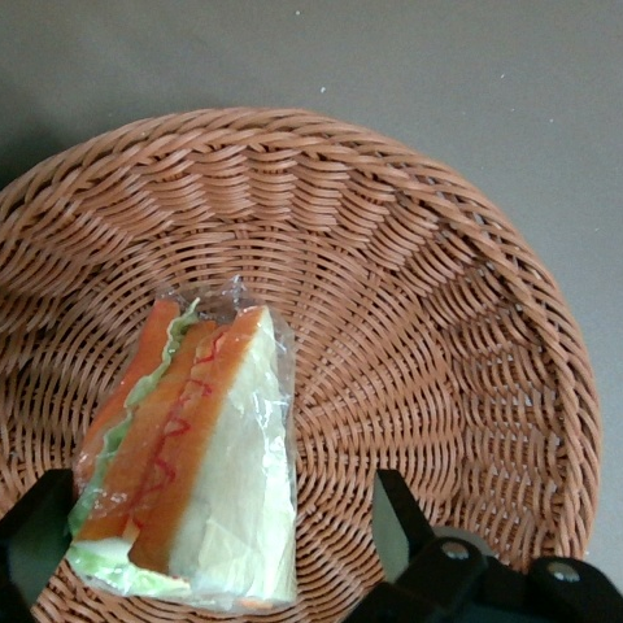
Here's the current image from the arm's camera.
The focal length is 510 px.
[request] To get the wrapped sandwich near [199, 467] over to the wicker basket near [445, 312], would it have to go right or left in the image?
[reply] right
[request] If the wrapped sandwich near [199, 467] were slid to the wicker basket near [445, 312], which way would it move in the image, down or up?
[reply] up
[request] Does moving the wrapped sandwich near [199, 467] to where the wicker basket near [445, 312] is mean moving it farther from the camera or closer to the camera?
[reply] farther
